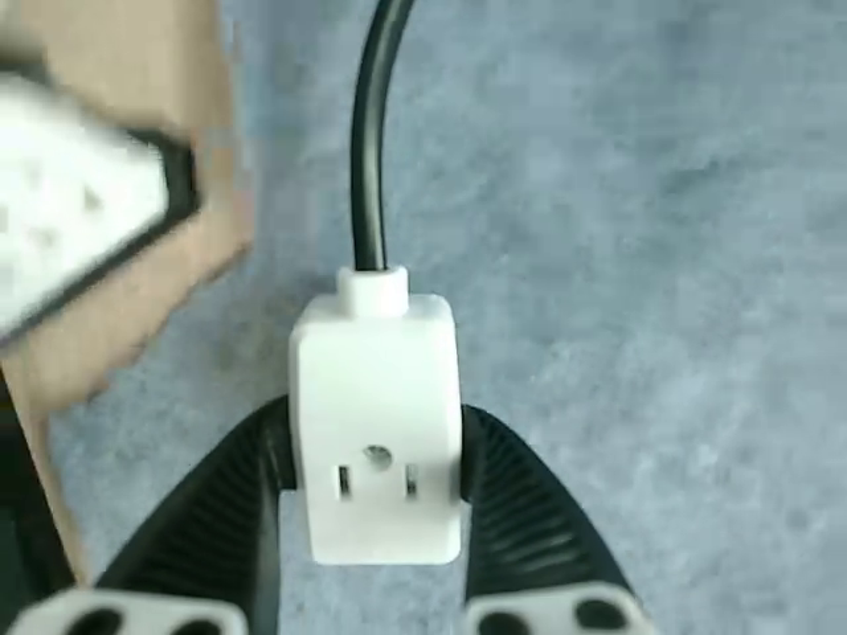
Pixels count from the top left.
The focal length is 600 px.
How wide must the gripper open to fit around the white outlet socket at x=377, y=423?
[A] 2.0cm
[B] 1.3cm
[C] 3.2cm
C
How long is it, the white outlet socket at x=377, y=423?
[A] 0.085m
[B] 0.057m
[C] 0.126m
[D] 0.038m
B
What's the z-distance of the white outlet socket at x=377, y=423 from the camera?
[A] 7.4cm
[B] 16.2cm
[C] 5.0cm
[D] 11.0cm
D
